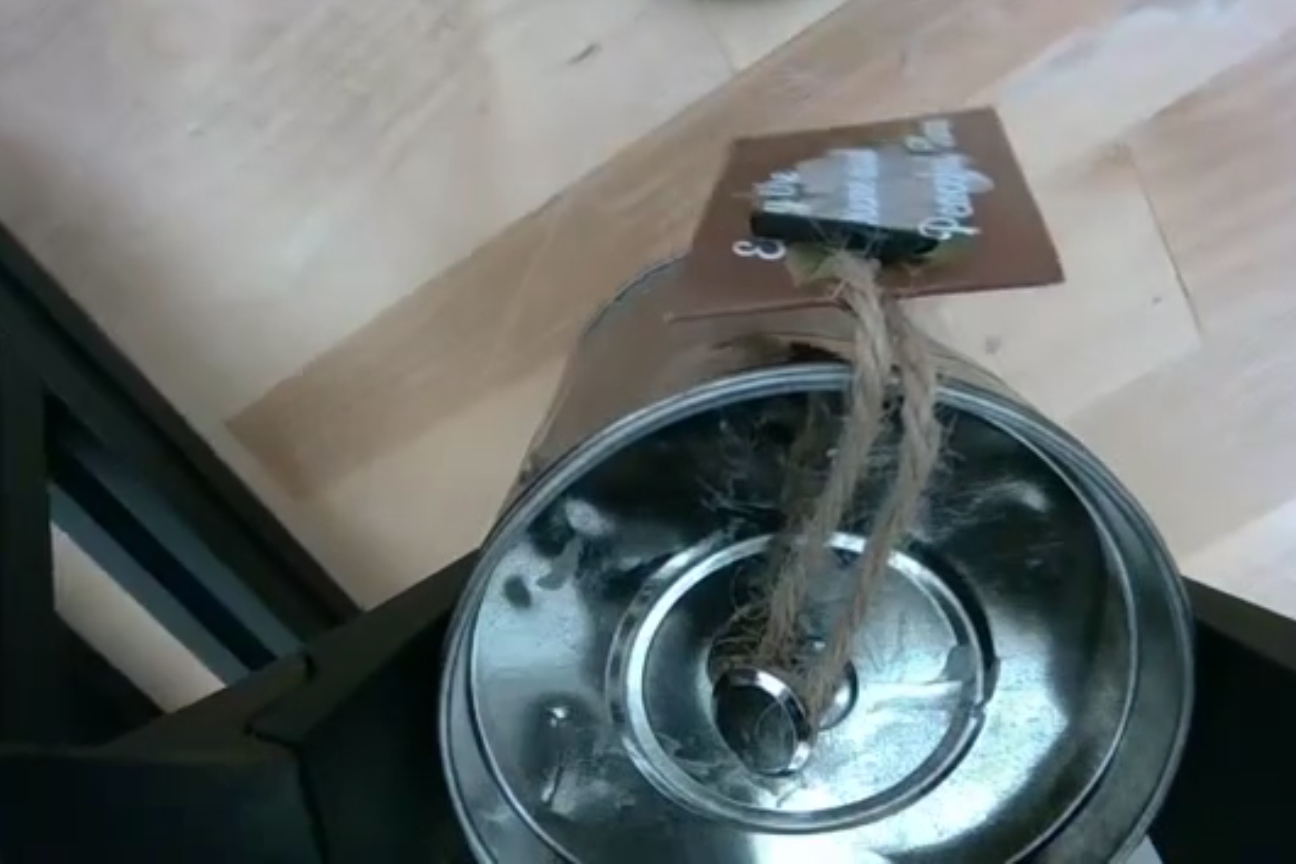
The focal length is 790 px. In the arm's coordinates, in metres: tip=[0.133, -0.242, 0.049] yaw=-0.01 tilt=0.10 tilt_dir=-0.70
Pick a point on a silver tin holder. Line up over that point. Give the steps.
Silver tin holder: pixel (816, 633)
Spot straight below the gripper: (773, 570)
Offset right in the picture ≈ -0.002 m
Offset up in the picture ≈ 0.016 m (measured parallel to the ground, though from here the point appears below the landing spot)
Picture right, in the arm's axes = (cos(yaw), sin(yaw)) = (cos(-0.01), sin(-0.01)) = (1.000, -0.010)
Picture up, in the arm's axes = (-sin(yaw), cos(yaw)) = (0.010, 1.000)
Move = offset right × picture right + offset up × picture up = -0.002 × (1.000, -0.010) + 0.016 × (0.010, 1.000) = (-0.002, 0.016) m
Goal = tip + move = (0.133, -0.242) + (-0.002, 0.016) = (0.131, -0.226) m
Distance to move = √((-0.002)² + 0.016²) = 0.016 m
Lined up already (within 0.02 m)? 0.016 < 0.02, so yes
